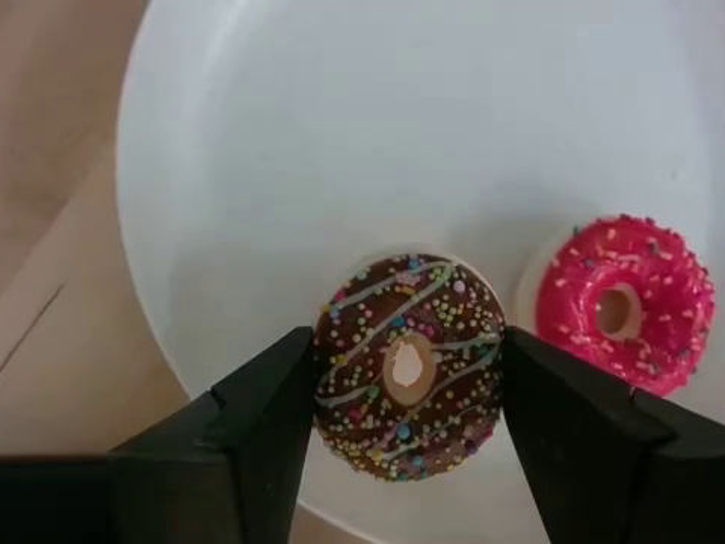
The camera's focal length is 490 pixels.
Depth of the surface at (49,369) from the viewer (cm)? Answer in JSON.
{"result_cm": 13.2}
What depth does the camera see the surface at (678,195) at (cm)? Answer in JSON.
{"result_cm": 14.2}
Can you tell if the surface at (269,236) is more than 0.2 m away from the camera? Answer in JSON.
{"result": false}
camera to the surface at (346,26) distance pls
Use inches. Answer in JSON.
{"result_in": 5.4}
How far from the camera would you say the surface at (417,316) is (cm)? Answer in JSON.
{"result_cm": 9.8}
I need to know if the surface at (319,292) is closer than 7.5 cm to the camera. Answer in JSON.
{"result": false}
